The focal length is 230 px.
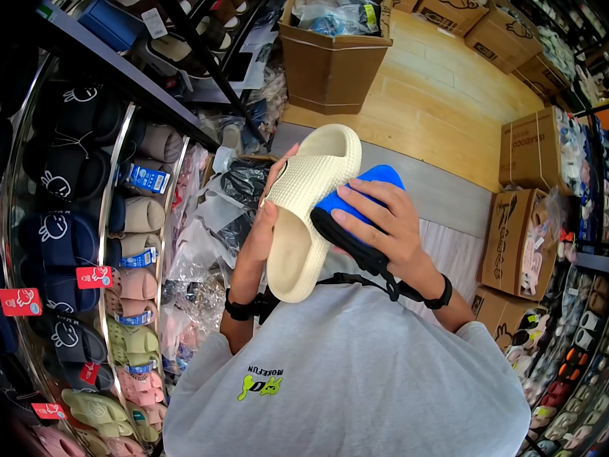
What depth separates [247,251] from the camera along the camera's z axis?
33.5 centimetres

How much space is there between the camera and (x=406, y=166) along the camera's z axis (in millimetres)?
1528

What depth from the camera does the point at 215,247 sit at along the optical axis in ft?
2.29

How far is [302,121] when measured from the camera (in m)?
1.49

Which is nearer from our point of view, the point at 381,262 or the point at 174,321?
the point at 381,262

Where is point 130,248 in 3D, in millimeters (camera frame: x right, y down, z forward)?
(-488, 55, 520)

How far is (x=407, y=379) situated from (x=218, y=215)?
0.62m

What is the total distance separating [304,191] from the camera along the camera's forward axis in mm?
249

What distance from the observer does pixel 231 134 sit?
999 mm

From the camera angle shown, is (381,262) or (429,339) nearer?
(381,262)

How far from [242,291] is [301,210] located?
0.20 m

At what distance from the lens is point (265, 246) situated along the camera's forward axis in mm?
302

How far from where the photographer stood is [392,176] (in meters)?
0.29

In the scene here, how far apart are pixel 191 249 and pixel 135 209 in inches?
10.53

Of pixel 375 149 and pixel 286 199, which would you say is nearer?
pixel 286 199

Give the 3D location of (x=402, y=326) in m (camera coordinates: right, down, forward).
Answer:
(0.155, 0.157, 0.327)

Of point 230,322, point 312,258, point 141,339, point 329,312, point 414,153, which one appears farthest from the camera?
point 414,153

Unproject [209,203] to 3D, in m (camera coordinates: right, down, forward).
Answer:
(-0.285, -0.075, 0.662)

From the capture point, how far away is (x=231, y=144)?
1.02m

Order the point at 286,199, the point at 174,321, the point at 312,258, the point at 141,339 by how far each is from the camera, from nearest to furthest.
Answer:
1. the point at 286,199
2. the point at 312,258
3. the point at 141,339
4. the point at 174,321

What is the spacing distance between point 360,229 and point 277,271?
0.471 feet

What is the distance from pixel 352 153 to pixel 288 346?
25.5 cm

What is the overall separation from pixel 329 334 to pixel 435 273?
191mm
